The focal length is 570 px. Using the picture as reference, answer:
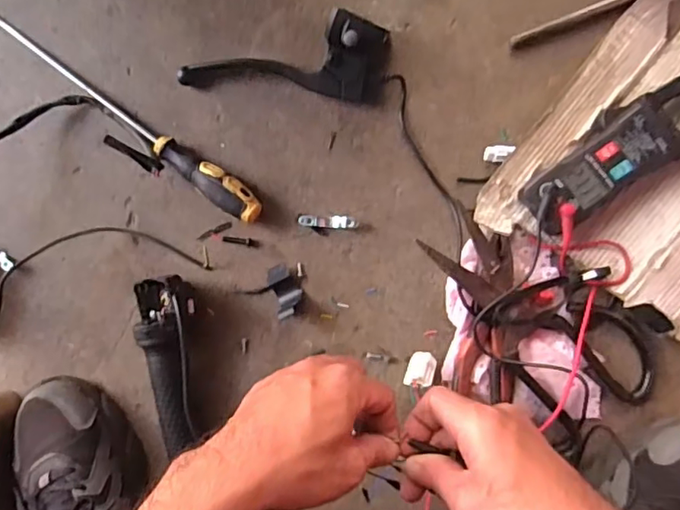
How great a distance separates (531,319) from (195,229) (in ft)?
0.978

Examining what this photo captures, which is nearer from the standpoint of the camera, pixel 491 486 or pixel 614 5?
pixel 491 486

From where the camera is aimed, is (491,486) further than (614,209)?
No

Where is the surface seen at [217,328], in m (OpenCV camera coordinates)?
(-0.114, 0.069, 0.513)

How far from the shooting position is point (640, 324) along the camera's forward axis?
47.5cm

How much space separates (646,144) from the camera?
0.455 m

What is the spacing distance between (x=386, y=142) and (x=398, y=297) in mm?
136

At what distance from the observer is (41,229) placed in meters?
0.529

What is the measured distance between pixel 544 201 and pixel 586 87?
111 mm

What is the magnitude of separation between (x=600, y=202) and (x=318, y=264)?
9.06 inches

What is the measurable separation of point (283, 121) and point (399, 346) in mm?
225

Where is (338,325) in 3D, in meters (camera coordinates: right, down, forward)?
(-0.002, 0.064, 0.504)

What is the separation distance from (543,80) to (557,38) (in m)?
0.036

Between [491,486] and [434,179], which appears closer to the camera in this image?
[491,486]

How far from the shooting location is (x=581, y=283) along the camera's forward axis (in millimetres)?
469

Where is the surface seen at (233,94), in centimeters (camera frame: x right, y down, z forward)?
(-9.8, -14.6, 51.4)

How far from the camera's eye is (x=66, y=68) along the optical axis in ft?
1.735

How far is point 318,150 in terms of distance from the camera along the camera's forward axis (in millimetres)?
508

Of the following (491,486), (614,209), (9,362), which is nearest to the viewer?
(491,486)

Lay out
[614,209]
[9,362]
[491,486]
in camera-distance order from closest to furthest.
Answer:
1. [491,486]
2. [614,209]
3. [9,362]

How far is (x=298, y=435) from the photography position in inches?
11.93

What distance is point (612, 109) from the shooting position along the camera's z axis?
480mm

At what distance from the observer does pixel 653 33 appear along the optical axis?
48.4 cm
